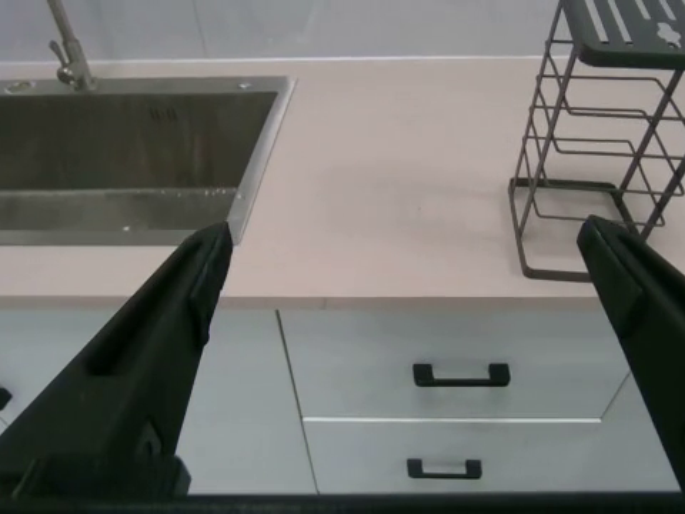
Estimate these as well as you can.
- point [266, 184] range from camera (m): 0.54
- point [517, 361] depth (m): 0.48
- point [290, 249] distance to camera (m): 0.45
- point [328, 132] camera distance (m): 0.63
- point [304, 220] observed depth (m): 0.49
